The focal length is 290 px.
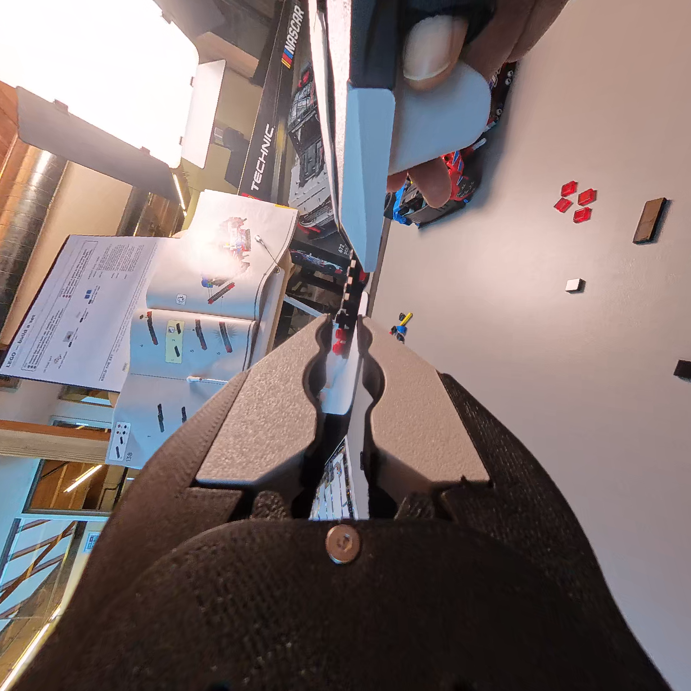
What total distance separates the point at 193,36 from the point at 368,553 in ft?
2.538

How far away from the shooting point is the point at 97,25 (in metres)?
0.395

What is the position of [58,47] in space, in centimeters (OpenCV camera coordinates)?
(-36.6, -38.1, 37.1)

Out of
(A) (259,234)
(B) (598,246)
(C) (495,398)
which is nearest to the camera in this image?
(B) (598,246)

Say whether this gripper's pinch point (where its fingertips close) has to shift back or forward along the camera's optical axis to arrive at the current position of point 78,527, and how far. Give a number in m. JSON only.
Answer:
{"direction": "forward", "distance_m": 3.301}

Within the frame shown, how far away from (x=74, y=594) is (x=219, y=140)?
2.504ft

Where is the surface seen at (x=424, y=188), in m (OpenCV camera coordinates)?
(0.039, -0.078, 0.144)

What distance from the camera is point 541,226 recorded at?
230mm

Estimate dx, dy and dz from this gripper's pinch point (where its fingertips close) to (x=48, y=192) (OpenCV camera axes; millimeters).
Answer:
(-2487, -1266, 2271)

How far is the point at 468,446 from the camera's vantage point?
0.235 ft

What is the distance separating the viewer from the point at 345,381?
1.667ft

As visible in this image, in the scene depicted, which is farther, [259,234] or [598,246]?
[259,234]

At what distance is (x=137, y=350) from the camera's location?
446mm

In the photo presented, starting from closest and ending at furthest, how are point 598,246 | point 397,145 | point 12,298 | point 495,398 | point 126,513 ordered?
1. point 126,513
2. point 397,145
3. point 598,246
4. point 495,398
5. point 12,298

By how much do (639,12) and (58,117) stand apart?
62.2 cm

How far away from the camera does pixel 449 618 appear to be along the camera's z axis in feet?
0.138

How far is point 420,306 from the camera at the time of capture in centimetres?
35.8

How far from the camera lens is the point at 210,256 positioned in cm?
49.6

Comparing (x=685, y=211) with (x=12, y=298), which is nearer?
(x=685, y=211)

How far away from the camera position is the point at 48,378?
0.469 metres

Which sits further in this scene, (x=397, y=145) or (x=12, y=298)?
(x=12, y=298)

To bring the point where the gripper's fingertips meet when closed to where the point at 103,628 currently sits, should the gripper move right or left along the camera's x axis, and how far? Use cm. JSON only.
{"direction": "left", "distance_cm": 3.5}

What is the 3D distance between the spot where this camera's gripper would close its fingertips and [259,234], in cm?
44.5

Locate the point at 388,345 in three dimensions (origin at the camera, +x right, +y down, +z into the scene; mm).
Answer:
(16, 0, 109)

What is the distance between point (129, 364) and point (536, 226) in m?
0.558

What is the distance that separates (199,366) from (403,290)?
1.061 ft

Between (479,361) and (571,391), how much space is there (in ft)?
0.256
